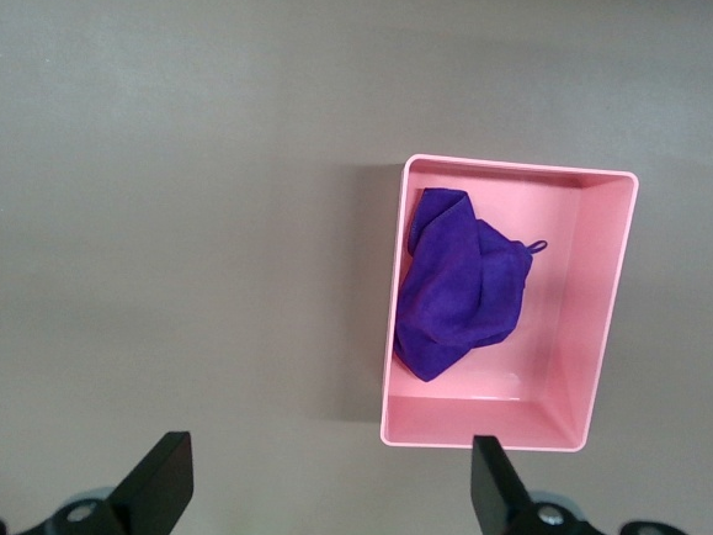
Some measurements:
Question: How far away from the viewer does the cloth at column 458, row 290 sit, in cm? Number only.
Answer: 56.6

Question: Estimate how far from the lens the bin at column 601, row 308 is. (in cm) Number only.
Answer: 53.5

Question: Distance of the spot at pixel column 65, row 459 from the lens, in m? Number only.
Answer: 0.641

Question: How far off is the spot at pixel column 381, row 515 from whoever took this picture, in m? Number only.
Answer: 0.673

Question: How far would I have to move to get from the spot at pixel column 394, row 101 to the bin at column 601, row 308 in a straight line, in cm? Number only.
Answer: 33.6

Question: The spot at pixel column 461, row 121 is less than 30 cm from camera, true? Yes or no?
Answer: no

